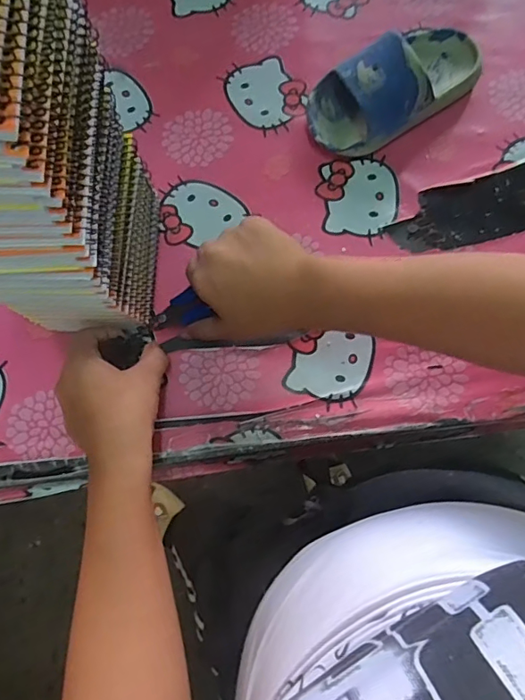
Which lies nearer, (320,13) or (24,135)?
(24,135)

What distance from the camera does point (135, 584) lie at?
1.025 feet

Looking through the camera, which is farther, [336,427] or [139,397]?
[336,427]

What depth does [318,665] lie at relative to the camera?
0.802ft

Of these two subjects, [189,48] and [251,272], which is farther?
[189,48]

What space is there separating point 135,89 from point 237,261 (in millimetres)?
267

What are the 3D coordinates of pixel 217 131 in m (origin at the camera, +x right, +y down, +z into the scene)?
(-0.044, -0.212, 0.484)

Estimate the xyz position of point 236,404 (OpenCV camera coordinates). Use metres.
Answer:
(-0.022, 0.045, 0.416)

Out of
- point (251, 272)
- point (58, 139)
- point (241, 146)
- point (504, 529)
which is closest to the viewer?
point (58, 139)

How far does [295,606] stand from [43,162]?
26.8 centimetres

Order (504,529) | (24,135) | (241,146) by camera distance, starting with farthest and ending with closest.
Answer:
(241,146) → (504,529) → (24,135)

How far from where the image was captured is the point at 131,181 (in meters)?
0.381

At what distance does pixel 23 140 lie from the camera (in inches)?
7.96

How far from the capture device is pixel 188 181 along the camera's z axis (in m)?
0.472

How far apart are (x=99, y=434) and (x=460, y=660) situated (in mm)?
250

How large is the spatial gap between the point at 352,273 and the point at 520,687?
23.8 cm

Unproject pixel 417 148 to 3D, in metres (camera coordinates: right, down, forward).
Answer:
(0.146, -0.189, 0.468)

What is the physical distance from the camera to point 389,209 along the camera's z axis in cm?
45.5

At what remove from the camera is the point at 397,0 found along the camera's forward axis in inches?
20.32

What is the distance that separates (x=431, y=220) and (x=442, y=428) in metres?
0.187

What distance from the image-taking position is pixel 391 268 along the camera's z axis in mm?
323

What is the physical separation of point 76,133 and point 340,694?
0.285 m

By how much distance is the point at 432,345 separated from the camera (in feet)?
1.070
